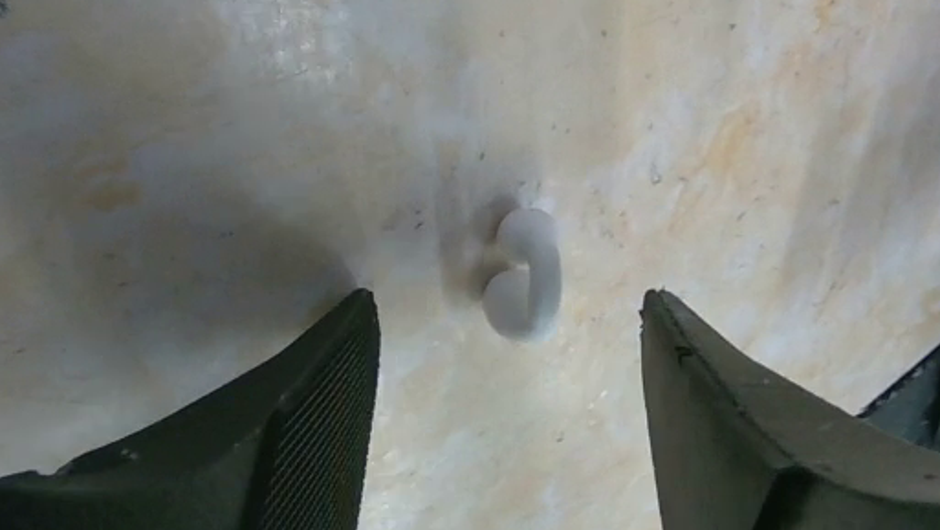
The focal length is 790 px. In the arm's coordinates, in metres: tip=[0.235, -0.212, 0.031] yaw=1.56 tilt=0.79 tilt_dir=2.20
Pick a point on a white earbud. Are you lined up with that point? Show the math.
White earbud: at (524, 276)
Spot straight below the gripper: (449, 270)
Error right in the picture ≈ 0.015 m
Error up in the picture ≈ -0.004 m
Picture right, in the arm's axes = (cos(yaw), sin(yaw)) = (cos(1.56), sin(1.56)) = (0.011, 1.000)
Picture up, in the arm's axes = (-sin(yaw), cos(yaw)) = (-1.000, 0.011)
Move = error right · picture right + error up · picture up = 0.015 · (0.011, 1.000) + (-0.004) · (-1.000, 0.011) = (0.004, 0.015) m
New position = tip + move = (0.235, -0.212) + (0.004, 0.015) = (0.239, -0.197) m
Length of the move = √(0.004² + 0.015²) = 0.016 m
Lined up (within 0.02 m)? 0.016 < 0.02, so yes
